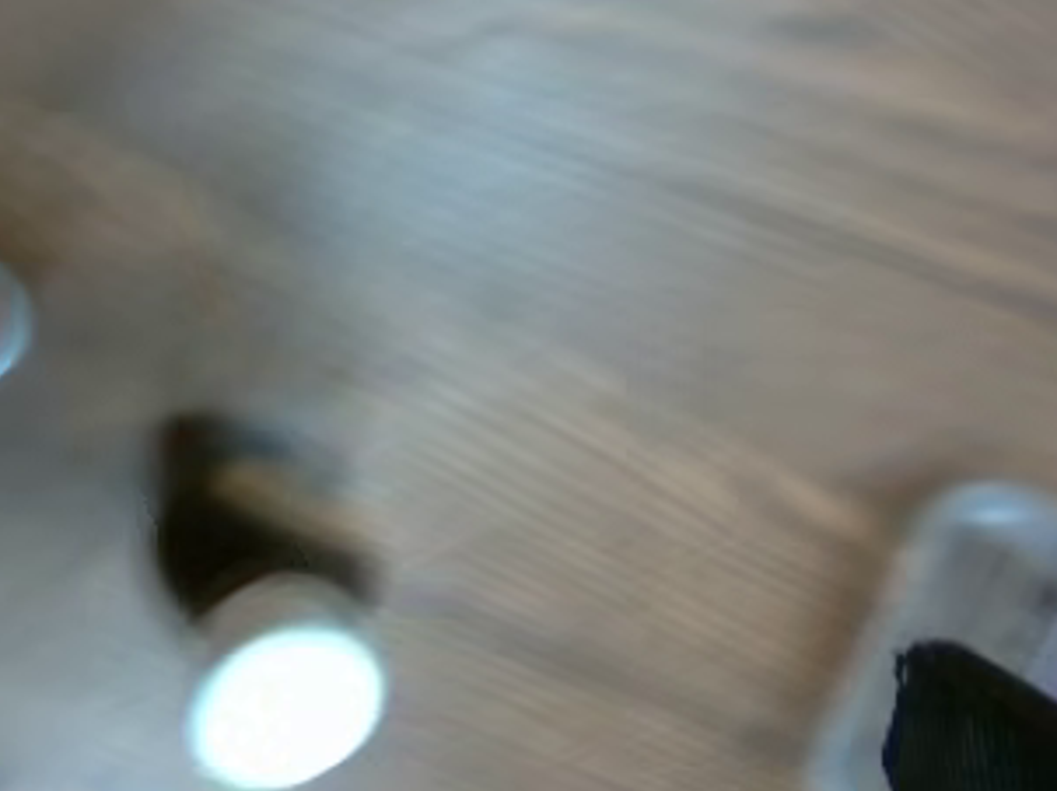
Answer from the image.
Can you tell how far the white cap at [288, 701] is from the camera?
Roughly 194 mm.
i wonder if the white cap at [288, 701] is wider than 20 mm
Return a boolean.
True
